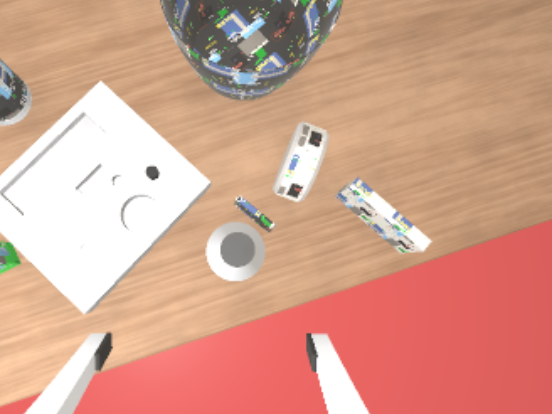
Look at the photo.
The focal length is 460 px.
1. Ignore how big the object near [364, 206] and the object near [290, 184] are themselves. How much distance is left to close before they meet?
3.9 cm
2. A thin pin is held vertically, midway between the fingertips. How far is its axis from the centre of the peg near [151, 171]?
14.9 cm
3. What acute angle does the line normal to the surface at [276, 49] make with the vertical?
0 deg
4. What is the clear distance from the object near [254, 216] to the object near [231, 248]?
1.8 cm
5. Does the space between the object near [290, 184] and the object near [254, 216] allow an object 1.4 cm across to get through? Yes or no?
yes
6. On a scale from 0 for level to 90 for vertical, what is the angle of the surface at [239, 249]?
0 deg
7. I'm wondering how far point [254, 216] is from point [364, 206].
12.0 cm
